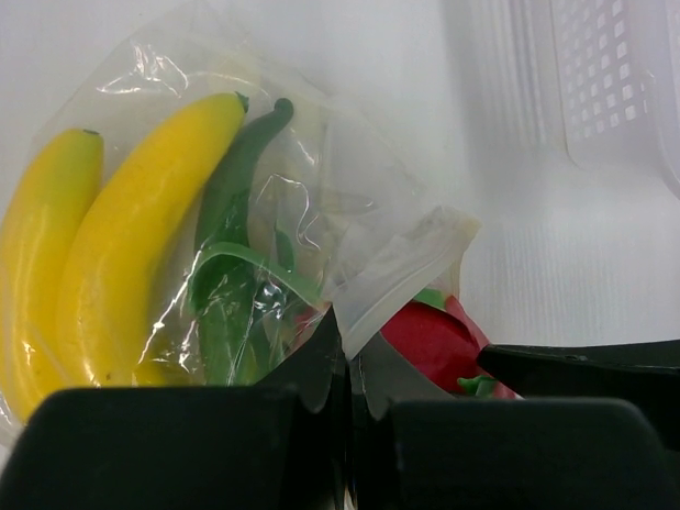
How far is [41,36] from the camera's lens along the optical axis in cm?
22.7

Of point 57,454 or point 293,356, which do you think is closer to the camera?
point 57,454

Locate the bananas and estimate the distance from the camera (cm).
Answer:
(132, 225), 16.4 cm

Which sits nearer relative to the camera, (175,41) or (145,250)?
(145,250)

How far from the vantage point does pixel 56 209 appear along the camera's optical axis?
165mm

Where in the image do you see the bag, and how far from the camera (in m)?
[363,213], 0.260 m

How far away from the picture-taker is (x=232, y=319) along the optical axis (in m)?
0.199

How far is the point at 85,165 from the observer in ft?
0.577

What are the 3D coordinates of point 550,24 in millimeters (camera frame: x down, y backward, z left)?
(-153, -282, -140)

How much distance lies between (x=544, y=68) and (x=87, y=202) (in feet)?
0.919

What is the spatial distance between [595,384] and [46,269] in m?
0.200

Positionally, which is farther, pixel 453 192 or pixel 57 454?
pixel 453 192

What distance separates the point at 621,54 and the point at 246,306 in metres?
0.212

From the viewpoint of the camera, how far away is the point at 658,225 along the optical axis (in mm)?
300

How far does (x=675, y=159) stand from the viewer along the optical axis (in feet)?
0.590

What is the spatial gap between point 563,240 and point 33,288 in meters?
0.294

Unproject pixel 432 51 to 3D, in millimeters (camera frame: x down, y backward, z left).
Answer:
(-127, -267, -58)

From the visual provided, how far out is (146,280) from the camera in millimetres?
168

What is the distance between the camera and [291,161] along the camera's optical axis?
25.0cm
